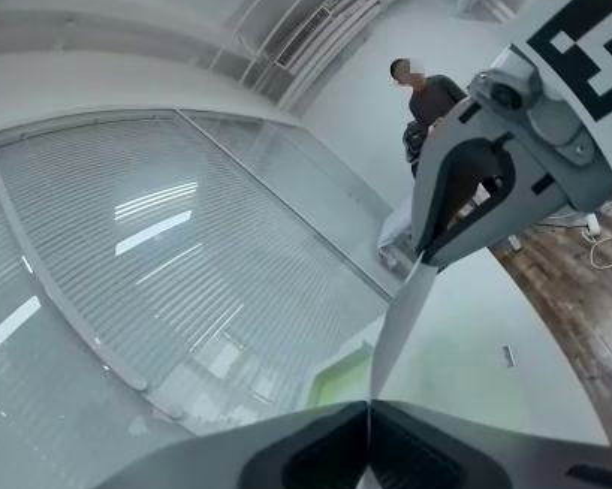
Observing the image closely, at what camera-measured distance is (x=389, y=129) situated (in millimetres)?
2625

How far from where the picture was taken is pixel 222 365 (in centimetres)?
54.6

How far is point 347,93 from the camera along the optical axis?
275.6 centimetres

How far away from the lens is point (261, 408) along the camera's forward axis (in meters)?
0.501

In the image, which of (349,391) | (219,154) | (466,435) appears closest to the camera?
(466,435)

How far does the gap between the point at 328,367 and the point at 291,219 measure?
859 mm

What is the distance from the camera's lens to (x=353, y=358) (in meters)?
0.500

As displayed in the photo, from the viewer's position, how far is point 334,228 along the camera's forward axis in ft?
4.728

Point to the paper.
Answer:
[395, 337]

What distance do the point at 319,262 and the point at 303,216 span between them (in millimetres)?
334

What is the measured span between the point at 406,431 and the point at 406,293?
4.01 inches

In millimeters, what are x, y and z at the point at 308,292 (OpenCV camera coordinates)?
(9, 197, 931)

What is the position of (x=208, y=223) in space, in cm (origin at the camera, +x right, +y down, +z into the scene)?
(-37.6, -8.6, 89.2)

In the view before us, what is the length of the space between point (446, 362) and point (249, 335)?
21.75 inches

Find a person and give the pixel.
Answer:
(427, 100)

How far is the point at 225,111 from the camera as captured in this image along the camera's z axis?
1753 millimetres

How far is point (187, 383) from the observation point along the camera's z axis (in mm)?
469

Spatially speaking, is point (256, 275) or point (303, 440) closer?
point (303, 440)
